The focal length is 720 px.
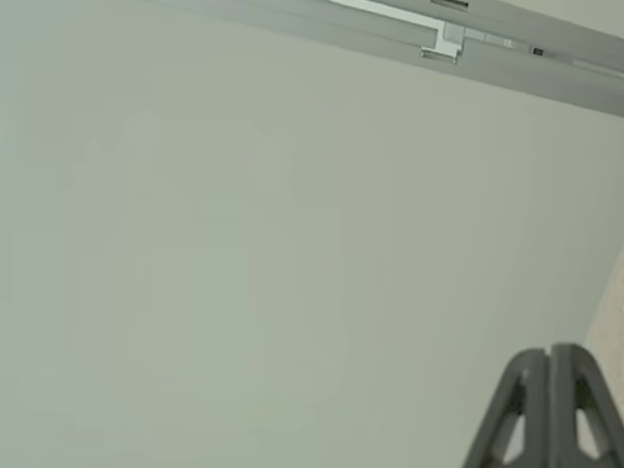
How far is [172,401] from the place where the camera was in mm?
849

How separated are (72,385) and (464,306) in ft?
1.391

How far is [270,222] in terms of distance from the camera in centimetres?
74.7

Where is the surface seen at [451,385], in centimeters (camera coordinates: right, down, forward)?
(15.6, 17.5, 81.5)

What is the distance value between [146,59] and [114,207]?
0.481 ft

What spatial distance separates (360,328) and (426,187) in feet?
0.584

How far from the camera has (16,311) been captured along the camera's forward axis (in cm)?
81.2

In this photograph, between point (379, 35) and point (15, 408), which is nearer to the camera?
point (379, 35)

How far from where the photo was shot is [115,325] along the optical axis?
81.1cm

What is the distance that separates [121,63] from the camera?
0.695 meters

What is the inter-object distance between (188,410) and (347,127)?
37.5 centimetres

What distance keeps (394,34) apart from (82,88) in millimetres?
272

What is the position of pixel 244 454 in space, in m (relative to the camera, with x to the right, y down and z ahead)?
(-0.078, 0.259, 0.878)

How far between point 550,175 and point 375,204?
0.176 metres

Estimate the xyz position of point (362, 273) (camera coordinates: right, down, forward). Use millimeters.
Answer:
(52, 41, 763)

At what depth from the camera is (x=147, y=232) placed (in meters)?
0.762

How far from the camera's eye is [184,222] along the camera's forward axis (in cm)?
75.4

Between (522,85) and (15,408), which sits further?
(15,408)

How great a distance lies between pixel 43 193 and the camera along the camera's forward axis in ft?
2.476

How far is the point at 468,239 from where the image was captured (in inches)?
28.91
